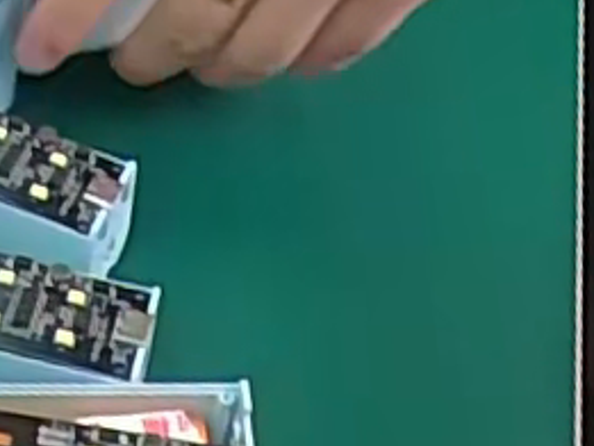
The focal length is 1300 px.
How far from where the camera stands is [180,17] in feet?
1.052

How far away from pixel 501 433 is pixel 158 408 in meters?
0.276

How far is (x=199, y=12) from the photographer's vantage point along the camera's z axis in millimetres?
319

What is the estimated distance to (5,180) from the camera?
29.7cm

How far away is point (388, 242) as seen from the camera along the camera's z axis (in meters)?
0.453

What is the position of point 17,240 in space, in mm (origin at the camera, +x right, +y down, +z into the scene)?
(-66, 4, 301)

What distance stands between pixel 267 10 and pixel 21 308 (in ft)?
0.322

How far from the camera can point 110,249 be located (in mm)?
319

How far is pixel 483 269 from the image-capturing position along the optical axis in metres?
0.467

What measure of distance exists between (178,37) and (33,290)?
0.081 m

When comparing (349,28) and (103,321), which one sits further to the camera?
(349,28)

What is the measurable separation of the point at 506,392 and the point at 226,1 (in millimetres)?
245

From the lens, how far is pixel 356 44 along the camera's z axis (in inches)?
13.18

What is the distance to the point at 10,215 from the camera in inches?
11.69

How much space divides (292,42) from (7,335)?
0.360ft

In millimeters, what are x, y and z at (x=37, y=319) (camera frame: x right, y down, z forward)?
(-55, 21, 275)

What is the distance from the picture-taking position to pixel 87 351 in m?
0.273

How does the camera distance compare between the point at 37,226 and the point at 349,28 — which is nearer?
the point at 37,226

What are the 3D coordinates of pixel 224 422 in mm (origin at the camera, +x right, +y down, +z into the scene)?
(-15, 42, 276)

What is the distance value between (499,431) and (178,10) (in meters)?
0.261
